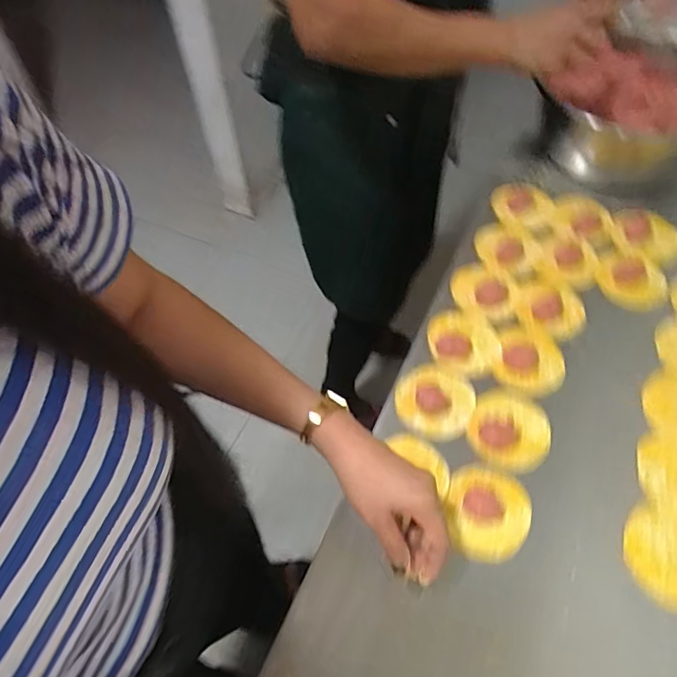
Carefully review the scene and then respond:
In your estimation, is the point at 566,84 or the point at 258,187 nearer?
the point at 566,84

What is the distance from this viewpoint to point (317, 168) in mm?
842

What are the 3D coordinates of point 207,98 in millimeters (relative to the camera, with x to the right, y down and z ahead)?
(-421, -771, 1628)

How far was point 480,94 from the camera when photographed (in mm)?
1193

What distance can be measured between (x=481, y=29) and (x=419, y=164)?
189 mm

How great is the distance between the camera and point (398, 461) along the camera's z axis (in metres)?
0.426

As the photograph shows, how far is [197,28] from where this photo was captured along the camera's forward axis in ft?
4.674

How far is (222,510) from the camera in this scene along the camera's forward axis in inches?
42.12

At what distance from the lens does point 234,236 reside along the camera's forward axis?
5.987 feet

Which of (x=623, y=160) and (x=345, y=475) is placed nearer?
(x=345, y=475)

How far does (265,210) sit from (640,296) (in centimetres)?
133.6

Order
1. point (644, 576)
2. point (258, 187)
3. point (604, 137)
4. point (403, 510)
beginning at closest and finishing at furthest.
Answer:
1. point (403, 510)
2. point (644, 576)
3. point (604, 137)
4. point (258, 187)

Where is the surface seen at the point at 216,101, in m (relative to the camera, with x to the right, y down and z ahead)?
(-0.386, -0.751, 1.606)

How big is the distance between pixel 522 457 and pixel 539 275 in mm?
246

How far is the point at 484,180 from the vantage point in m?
0.927

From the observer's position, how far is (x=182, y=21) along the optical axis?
1.433 metres

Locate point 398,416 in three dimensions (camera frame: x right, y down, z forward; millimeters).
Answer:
(66, 86, 558)

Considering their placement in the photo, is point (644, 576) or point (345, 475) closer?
point (345, 475)

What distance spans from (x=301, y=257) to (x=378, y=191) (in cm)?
93.6

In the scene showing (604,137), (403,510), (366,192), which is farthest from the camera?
(366,192)

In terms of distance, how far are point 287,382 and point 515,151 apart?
605 mm

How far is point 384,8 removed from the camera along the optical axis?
1.857ft

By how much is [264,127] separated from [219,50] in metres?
0.235
